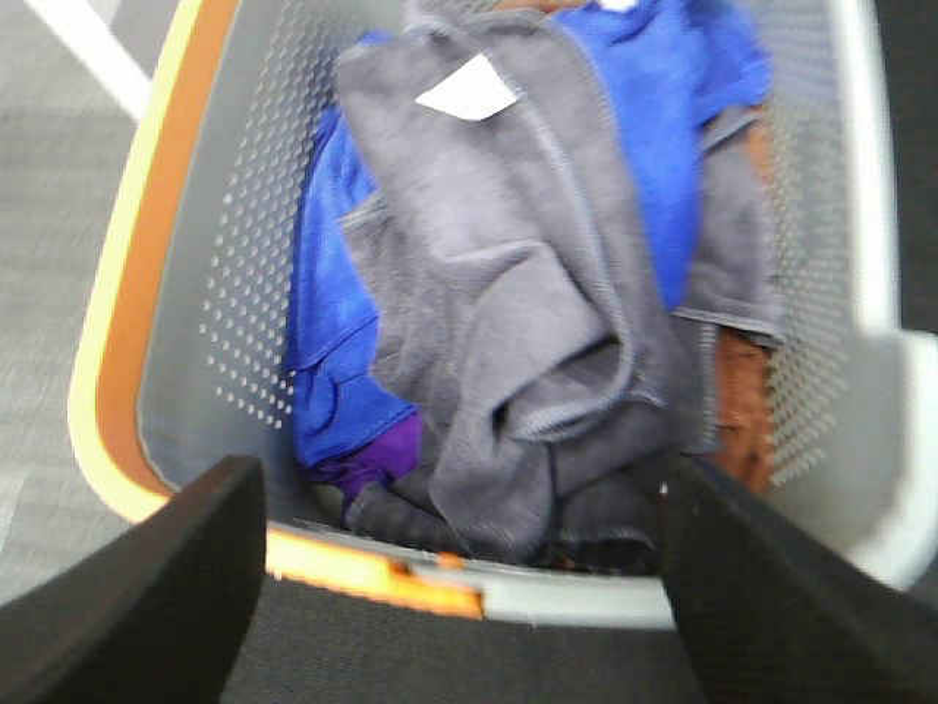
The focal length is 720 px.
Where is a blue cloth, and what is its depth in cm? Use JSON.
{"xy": [658, 131], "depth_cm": 38.7}
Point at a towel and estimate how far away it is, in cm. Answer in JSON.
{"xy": [499, 295], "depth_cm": 28.4}
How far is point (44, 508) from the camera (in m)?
1.164
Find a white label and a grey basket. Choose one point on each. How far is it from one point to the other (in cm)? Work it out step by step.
White label: pixel (466, 91), depth ≈ 30.8 cm
Grey basket: pixel (242, 279), depth ≈ 33.4 cm
Difference in the image plane ≈ 12.9 cm
Depth difference = 33.4 − 30.8 = 2.6 cm
Distance = √(difference in the image plane² + depth difference²) = √(12.9² + 2.6²) = 13.2 cm
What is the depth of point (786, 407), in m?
0.326
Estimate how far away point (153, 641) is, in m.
0.080
